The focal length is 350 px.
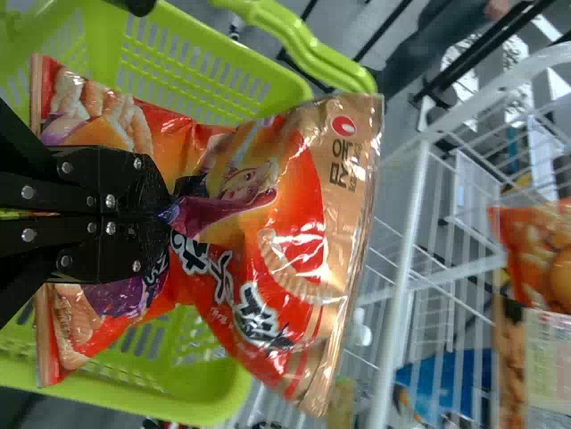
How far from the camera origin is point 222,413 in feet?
0.708

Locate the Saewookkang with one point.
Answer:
(300, 197)

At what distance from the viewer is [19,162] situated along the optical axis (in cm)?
9.9

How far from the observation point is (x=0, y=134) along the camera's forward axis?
9.0cm

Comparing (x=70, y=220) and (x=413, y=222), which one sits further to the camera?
(x=413, y=222)

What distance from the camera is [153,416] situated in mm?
207

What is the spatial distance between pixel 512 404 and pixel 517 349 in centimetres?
4.7

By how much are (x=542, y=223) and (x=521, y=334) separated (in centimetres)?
13.1

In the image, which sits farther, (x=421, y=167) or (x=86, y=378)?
(x=421, y=167)

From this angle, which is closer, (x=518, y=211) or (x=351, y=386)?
(x=518, y=211)

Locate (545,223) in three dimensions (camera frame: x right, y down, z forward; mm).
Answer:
(275, 12, 374)

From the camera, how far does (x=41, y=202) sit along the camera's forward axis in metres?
0.099

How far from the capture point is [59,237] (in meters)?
0.106

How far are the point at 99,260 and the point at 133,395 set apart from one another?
129 mm

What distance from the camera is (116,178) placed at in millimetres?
131

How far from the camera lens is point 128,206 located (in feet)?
0.461

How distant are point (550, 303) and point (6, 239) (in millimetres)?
430

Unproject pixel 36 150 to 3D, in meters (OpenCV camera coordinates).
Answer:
(-0.073, -0.018, 0.101)
